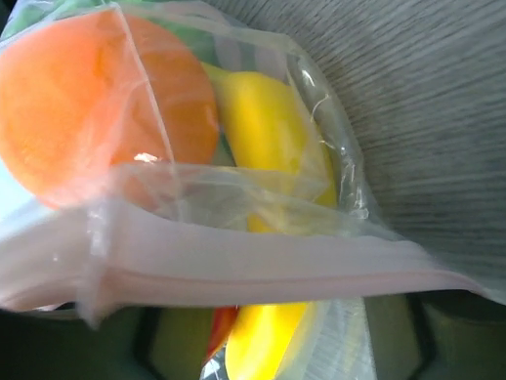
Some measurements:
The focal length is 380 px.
Cutting a strip off one side of this photo to lose the yellow banana but keep the orange located at (97, 92), which side should I cut, right or left?
A. left
B. right
Answer: B. right
After rotating this photo by 360 degrees, is the orange located at (97, 92) to the right or left of the yellow banana?
A. right
B. left
Answer: B. left
